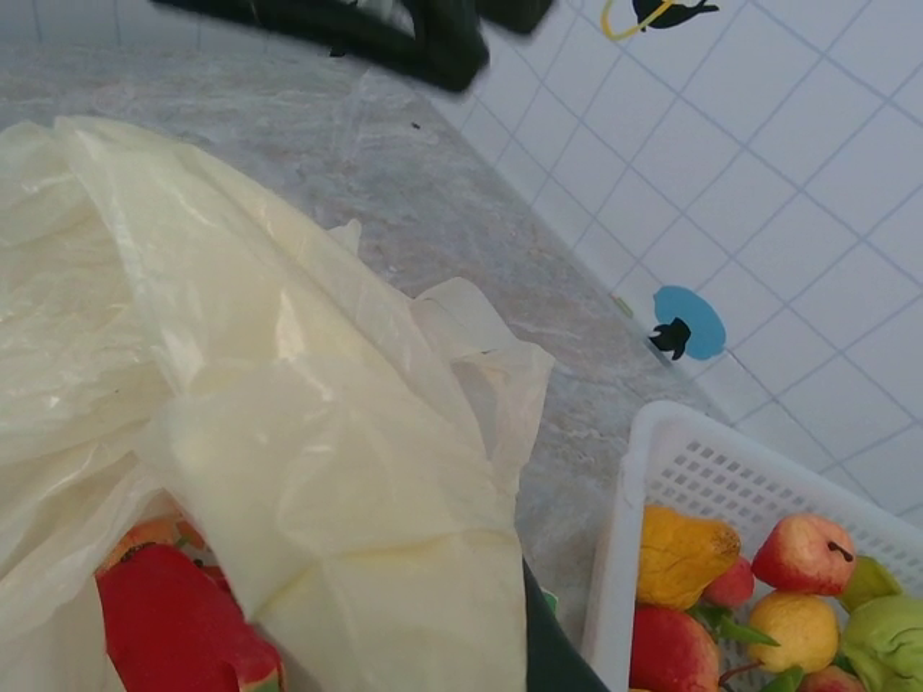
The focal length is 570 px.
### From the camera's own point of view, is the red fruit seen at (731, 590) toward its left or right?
right

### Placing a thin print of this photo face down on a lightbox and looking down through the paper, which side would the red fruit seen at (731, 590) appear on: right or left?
left

